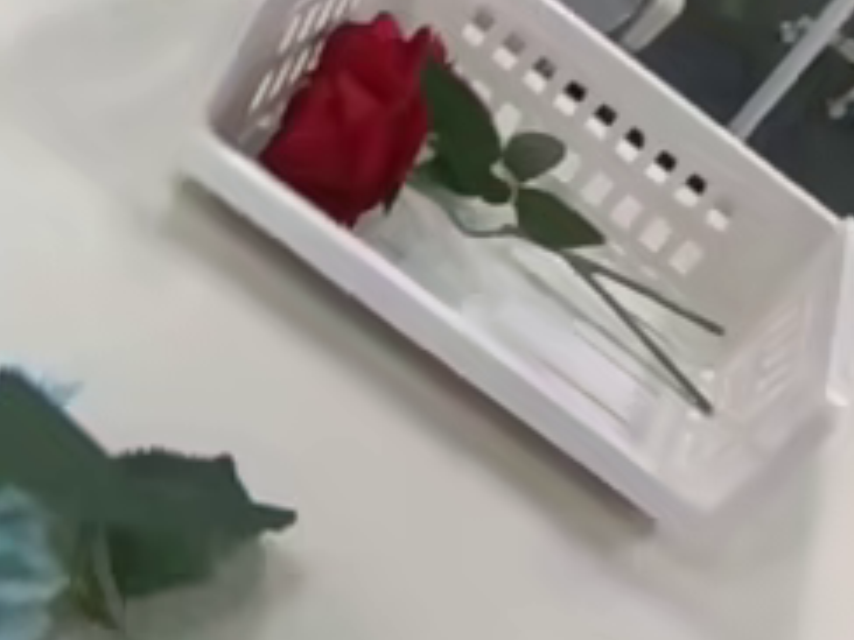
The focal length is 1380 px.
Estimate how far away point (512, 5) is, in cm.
88.5
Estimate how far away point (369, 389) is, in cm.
67.6
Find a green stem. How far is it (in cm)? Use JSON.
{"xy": [103, 561], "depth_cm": 46.5}
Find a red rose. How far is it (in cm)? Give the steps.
Pixel: (365, 117)
Edge pixels: (305, 81), (423, 150)
Size in pixels = sqrt((423 - 305)^2 + (150 - 81)^2) = 137 px
Real size ≈ 7.1 cm
Distance = focal length * real size / size in pixels = 1380 * 7.1 / 137 = 71.5 cm
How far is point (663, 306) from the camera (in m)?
0.896
